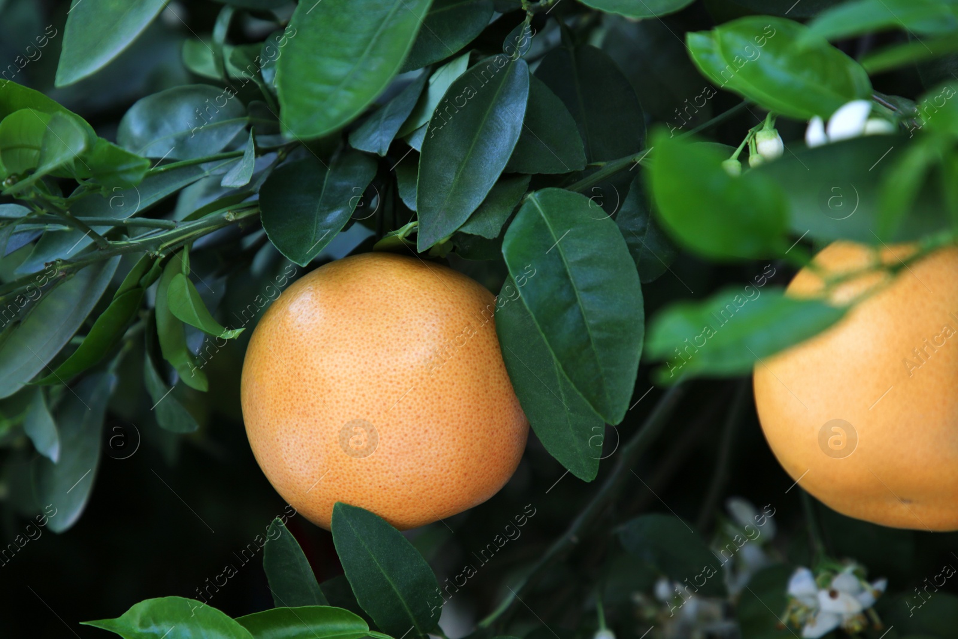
Is the ripening grapefruit at pixel (382, 391) small enough across to fit a 0.2 m opening?
1: No
2: Yes
=> 2
How far off is the dark green glossy leaf at pixel (581, 294) from the ripening grapefruit at pixel (382, 391)?
1: 0.089 m
2: 0.043 m
=> 1
What's the biggest dimension of the dark green glossy leaf at pixel (581, 294)?
1: 0.088 m
2: 0.180 m
3: 0.371 m
=> 1
Work out how far the dark green glossy leaf at pixel (581, 294) is from the camera's viewpoint.
1: 0.636 m
2: 0.289 m
3: 0.429 m
=> 3
